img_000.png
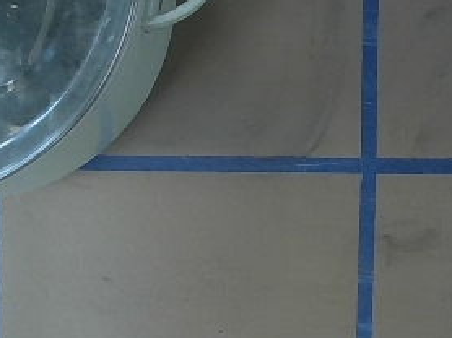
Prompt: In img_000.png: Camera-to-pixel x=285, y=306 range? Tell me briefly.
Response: Somewhere near 19.1 in.

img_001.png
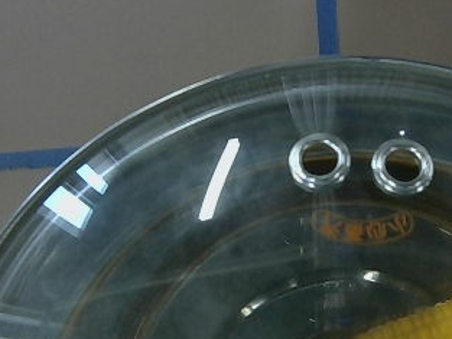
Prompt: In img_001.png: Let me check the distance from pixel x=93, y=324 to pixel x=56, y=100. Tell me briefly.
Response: 5.9 in

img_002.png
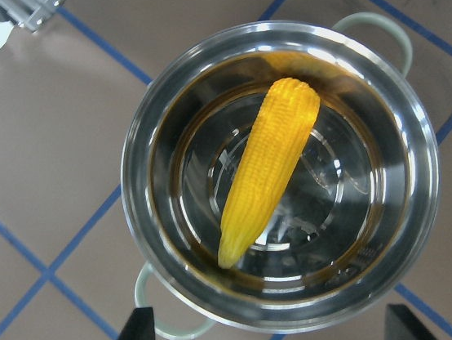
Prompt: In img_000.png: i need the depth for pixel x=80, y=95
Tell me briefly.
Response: Close to 13.9 in.

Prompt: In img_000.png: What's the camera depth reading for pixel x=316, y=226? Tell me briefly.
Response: Maybe 18.9 in.

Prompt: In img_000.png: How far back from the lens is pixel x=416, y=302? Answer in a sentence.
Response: It's 18.9 in away.

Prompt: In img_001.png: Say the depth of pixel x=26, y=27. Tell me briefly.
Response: Depth: 14.5 in.

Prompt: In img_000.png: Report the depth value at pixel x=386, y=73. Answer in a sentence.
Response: It's roughly 18.7 in from the lens.

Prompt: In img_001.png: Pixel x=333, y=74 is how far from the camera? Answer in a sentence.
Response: It's 8.7 in away.

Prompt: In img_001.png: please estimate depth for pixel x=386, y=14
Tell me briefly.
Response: Approximately 13.3 in.

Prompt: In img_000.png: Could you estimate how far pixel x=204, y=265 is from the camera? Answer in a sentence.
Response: The camera is 19.1 in from pixel x=204, y=265.

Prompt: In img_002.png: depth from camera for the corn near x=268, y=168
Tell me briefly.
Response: Roughly 12.6 in from the viewpoint.

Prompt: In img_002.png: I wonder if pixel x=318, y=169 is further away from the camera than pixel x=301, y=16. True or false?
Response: False

